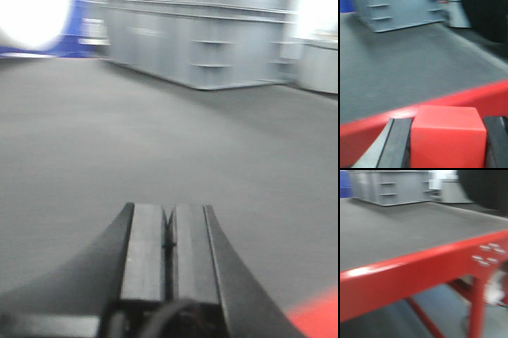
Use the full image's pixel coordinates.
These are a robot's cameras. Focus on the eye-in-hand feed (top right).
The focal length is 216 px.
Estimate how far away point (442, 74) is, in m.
0.74
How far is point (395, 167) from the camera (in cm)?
7.7
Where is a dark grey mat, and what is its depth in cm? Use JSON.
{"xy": [393, 72], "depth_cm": 76.6}
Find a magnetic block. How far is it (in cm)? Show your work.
Position in the image: (449, 134)
Edge pixels: (410, 145), (485, 145)
Span in the image = 485 − 410 = 75 px
True span ≈ 3.3 cm
Depth = focal length × true span ÷ span in the image = 216 × 3.3 ÷ 75 = 9.5 cm
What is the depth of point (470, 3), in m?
0.96
